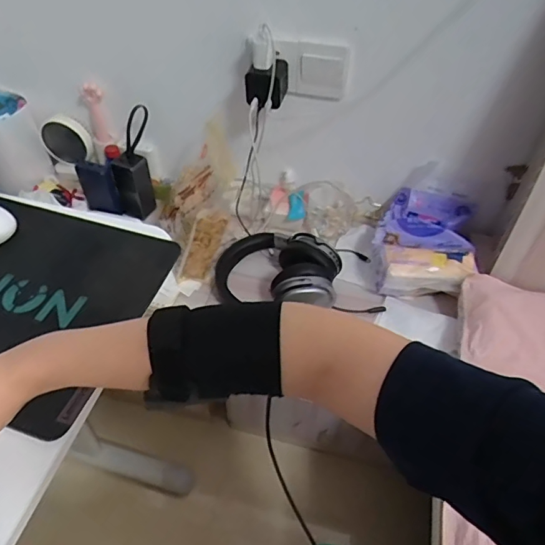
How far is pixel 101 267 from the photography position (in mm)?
524

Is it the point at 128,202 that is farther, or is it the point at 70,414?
the point at 128,202

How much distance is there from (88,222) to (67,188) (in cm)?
53.4

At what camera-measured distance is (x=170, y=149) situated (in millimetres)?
1065

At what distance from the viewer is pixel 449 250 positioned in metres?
0.82

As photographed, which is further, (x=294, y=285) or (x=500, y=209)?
(x=500, y=209)

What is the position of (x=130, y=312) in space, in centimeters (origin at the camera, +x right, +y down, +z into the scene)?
(-15.0, 4.2, 48.4)

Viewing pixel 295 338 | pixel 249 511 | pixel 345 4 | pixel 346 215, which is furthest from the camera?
pixel 249 511

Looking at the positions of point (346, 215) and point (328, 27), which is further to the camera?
point (346, 215)

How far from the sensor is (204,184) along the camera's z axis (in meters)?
0.77

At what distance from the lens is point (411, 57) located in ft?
2.12

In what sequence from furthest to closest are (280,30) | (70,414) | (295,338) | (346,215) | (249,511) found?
1. (249,511)
2. (346,215)
3. (280,30)
4. (70,414)
5. (295,338)

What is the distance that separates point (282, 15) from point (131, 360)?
0.71m

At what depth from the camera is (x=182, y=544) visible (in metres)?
1.27

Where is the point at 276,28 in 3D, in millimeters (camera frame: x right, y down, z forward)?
(7, -447, 846)

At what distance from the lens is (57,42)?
0.95m

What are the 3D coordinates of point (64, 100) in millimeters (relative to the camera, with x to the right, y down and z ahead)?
(-463, -383, 1028)

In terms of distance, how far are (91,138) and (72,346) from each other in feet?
2.52

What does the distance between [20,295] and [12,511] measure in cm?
22.1

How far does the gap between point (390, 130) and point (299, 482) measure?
106.3cm

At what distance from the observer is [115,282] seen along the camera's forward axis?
50.9 centimetres

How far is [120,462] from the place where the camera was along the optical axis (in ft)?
3.73

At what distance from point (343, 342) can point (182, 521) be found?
120.0 cm
